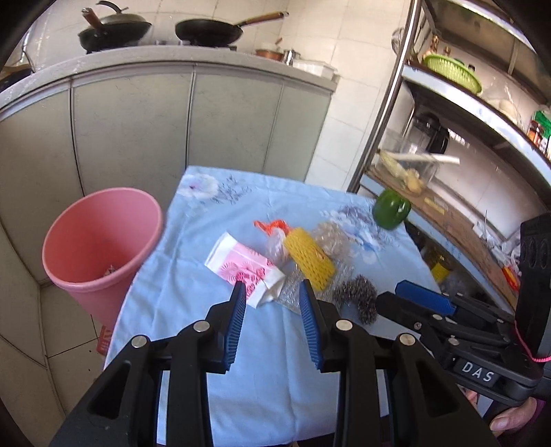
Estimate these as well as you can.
(1) Tell me how far into the scene the point at x=231, y=311 sits, measured from the camera.
[a] 43 mm
[b] 90 mm
[c] 20 mm
Solution: b
(2) Next, the distance between the point at x=217, y=94 and the point at x=357, y=205.
[a] 79 mm
[b] 154 mm
[c] 584 mm
[d] 299 mm
Solution: c
(3) How far away from the viewer does the point at x=357, y=205 sit?
[a] 284 mm
[b] 470 mm
Solution: b
(4) Length of the straight line joining the point at x=178, y=153 and the point at x=228, y=191?
[a] 113 mm
[b] 414 mm
[c] 216 mm
[d] 795 mm
Solution: b
(5) From where this photo was taken, how far away is the point at x=178, y=153?
[a] 1273 mm
[b] 655 mm
Solution: b
(6) Please tell me the depth of the point at x=330, y=388 as seen from the camera.
[a] 96 mm
[b] 172 mm
Solution: b
(7) Estimate depth: the point at x=228, y=191.
[a] 183 mm
[b] 395 mm
Solution: b
(8) Where along the depth axis is the point at x=277, y=260, counting from the camera?
[a] 175 mm
[b] 276 mm
Solution: b
